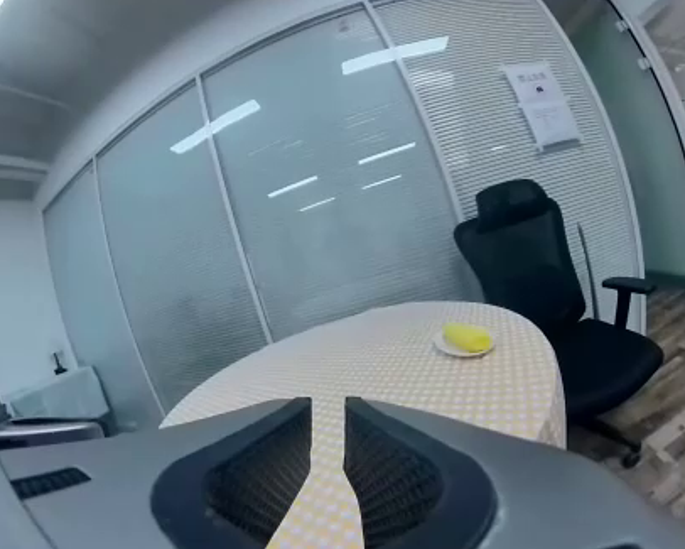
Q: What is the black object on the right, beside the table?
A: It is an office chair.
Q: Tell me the distance from the viewpoint to the point at <137, 127>. Report lengths in feet. Leave out the unit.
A: 4.2
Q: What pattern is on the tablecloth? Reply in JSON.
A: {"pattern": "checkered"}
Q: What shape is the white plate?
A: Round
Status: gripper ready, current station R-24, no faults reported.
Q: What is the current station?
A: The current station is R-24.
